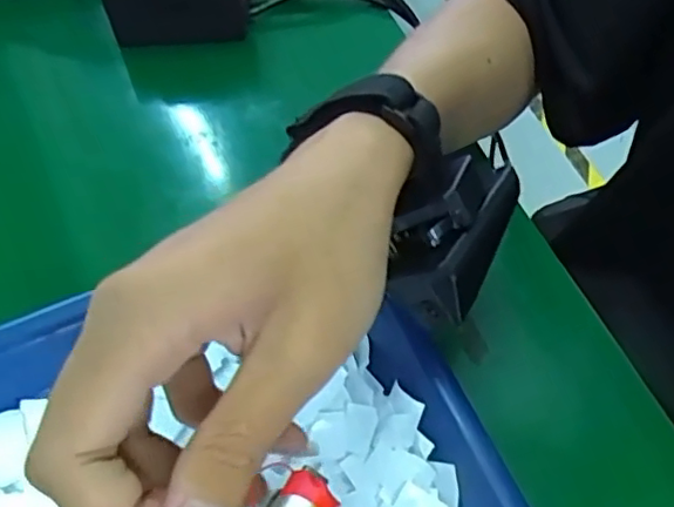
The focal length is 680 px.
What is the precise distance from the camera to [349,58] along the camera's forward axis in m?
0.48

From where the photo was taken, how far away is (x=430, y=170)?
0.780 feet

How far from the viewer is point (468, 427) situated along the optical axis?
26.5 cm

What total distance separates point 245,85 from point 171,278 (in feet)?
1.03

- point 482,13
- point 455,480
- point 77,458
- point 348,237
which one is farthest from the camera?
point 482,13

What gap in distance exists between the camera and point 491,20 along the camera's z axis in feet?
1.10

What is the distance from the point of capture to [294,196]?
19.9 cm

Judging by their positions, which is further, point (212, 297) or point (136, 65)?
point (136, 65)

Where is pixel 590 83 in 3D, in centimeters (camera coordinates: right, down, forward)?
(12.7, -8.5, 33.4)

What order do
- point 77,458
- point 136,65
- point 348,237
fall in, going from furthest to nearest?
1. point 136,65
2. point 348,237
3. point 77,458

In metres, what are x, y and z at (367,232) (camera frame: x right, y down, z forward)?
(0.009, -0.006, 0.200)

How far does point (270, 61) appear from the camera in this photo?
459mm

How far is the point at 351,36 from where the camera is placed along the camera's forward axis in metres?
0.47

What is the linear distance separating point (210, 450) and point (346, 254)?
0.06 m

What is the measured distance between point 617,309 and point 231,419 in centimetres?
21.5

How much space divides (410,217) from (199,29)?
231 mm

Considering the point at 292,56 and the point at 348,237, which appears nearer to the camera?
the point at 348,237

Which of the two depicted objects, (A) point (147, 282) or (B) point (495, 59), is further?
(B) point (495, 59)

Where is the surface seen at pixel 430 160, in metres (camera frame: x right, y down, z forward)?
(0.033, -0.033, 0.237)

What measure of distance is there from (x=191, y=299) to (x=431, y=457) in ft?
0.47

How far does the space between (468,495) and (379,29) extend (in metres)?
0.32

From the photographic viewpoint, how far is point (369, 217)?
0.20m

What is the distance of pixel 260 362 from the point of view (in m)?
0.18
